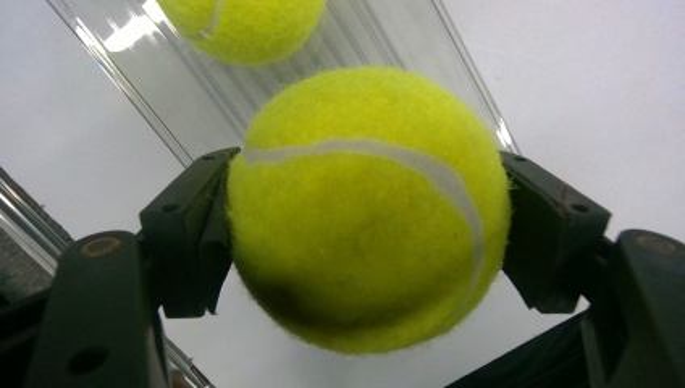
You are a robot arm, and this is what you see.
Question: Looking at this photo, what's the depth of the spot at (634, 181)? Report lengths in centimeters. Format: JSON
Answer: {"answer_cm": 20.9}

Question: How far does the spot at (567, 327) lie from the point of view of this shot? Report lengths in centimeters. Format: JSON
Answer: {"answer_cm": 23.4}

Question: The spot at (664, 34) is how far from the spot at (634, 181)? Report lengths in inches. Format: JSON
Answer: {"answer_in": 3.2}

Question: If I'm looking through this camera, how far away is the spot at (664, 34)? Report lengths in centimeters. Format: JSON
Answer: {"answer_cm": 18.6}

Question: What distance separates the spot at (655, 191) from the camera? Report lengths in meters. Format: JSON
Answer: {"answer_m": 0.211}

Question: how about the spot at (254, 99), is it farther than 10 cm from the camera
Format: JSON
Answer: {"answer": true}

